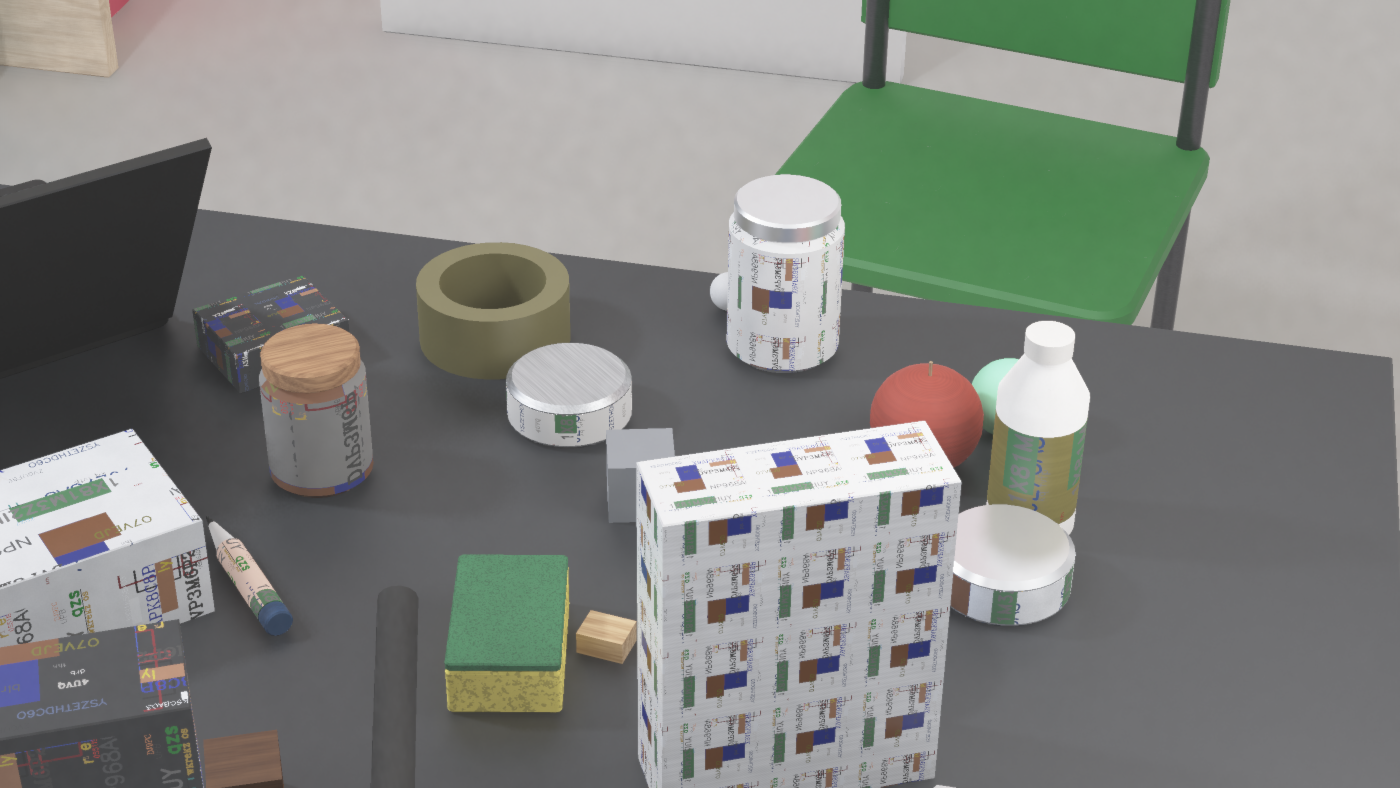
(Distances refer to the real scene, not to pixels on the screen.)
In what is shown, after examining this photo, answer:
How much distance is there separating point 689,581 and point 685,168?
7.928 feet

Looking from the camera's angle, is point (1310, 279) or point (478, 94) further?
point (478, 94)

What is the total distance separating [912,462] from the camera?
1.195 m

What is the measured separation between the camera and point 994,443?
1459 mm

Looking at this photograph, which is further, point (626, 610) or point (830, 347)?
point (830, 347)

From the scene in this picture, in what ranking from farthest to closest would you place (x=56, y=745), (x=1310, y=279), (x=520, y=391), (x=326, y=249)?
1. (x=1310, y=279)
2. (x=326, y=249)
3. (x=520, y=391)
4. (x=56, y=745)

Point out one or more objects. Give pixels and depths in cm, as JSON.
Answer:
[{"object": "box", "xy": [254, 322], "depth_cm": 162.5}, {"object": "block", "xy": [606, 636], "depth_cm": 137.4}]

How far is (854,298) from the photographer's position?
5.646 feet

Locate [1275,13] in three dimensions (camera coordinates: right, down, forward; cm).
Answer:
(100.2, -66.2, 403.6)

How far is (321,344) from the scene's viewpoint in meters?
1.481

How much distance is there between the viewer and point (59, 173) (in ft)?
11.534

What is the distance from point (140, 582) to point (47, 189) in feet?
0.854

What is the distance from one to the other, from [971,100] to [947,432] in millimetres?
1303

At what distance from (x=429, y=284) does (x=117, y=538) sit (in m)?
0.358

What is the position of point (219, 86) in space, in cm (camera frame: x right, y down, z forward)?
(-78.0, -49.9, 376.2)

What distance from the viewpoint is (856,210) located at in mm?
2514

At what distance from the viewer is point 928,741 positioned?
1.280 m

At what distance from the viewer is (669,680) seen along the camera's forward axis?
3.956 feet
